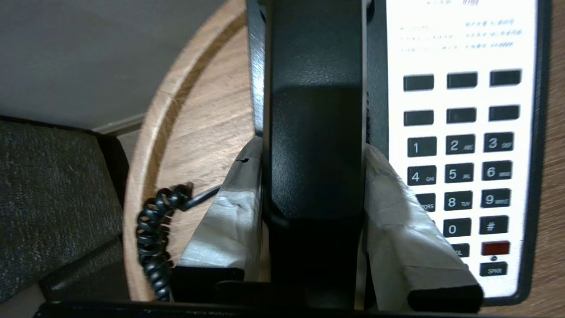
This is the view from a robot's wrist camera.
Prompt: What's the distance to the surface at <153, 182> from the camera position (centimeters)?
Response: Its depth is about 19.8 cm.

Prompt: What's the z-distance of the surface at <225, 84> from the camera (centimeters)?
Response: Looks like 19.9 cm.

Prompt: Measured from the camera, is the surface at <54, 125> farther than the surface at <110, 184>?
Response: Nope.

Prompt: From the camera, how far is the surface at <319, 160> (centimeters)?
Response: Depth: 11.2 cm.

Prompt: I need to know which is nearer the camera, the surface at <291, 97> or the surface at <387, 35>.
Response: The surface at <291, 97> sits closer.

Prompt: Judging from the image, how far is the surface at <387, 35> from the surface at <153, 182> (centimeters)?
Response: roughly 17.4 cm

